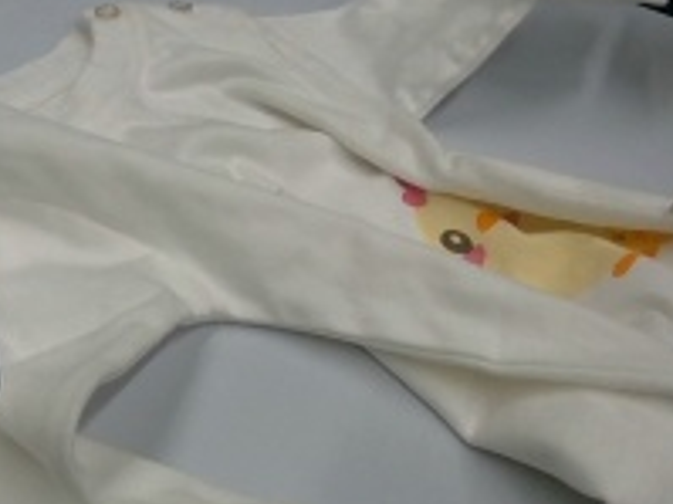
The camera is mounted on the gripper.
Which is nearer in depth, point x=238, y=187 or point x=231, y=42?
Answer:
Closer: point x=238, y=187
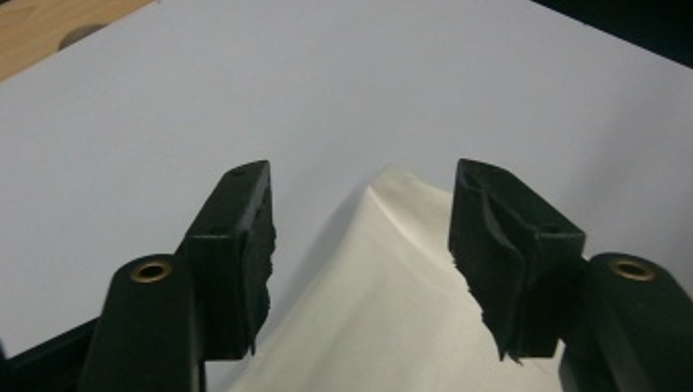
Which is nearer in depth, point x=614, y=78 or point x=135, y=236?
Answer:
Closer: point x=135, y=236
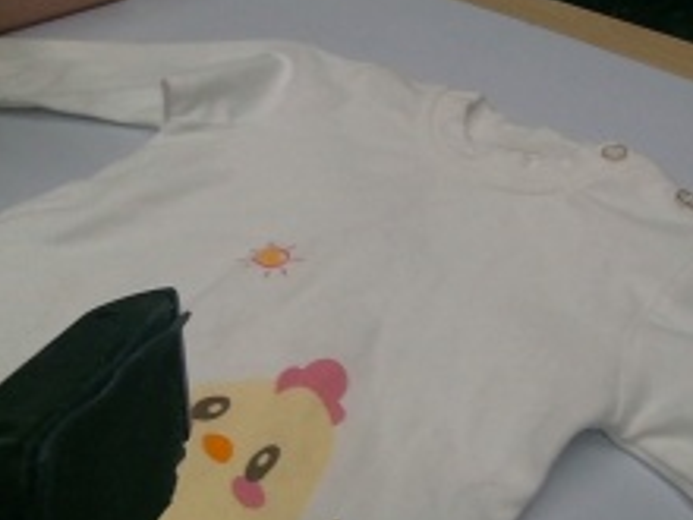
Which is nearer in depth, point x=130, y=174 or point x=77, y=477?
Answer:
Closer: point x=77, y=477
